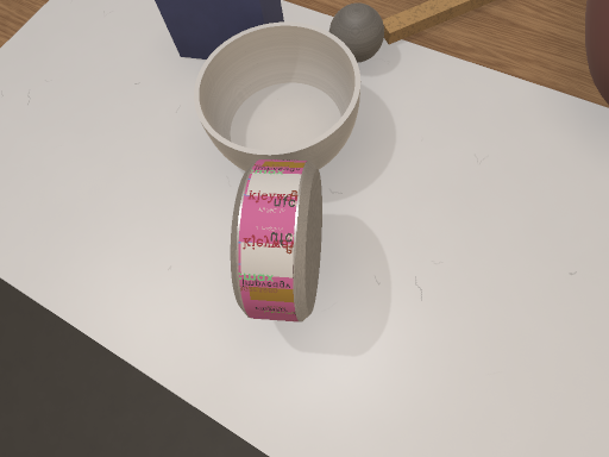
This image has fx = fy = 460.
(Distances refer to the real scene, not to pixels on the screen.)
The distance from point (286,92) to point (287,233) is 17.1 centimeters.
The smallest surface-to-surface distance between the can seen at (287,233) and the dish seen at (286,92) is 0.8 centimeters.
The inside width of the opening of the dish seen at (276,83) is 9.8 centimeters.
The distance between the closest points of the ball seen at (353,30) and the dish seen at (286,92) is 1.3 centimeters.
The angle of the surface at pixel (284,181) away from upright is 72°.
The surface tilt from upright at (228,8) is 0°.
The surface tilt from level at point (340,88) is 73°.
